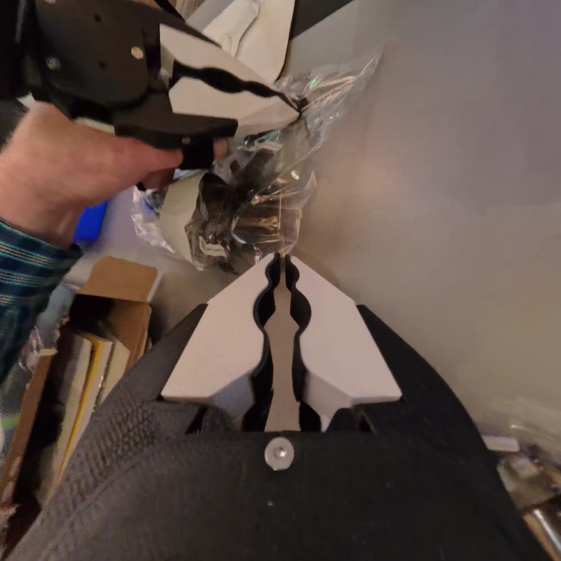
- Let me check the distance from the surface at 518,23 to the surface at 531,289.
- About 139 millimetres
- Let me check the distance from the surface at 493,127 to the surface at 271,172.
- About 137 millimetres
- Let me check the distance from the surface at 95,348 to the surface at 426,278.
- About 359 millimetres
